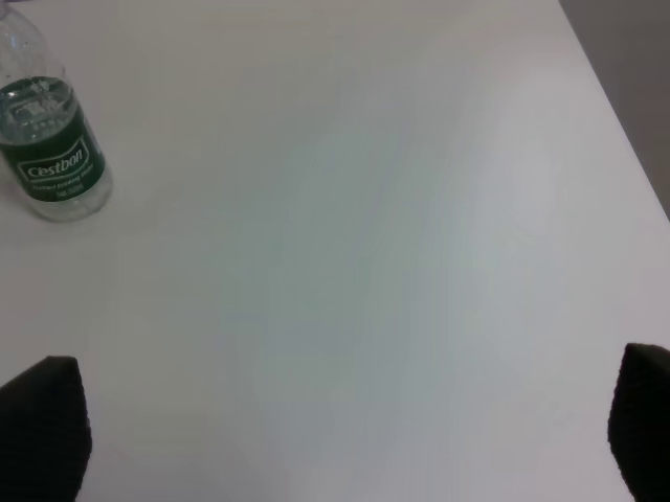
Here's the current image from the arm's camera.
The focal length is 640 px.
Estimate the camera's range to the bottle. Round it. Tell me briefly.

It's about 29 cm away.

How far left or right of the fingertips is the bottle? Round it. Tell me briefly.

12 cm to the left, roughly.

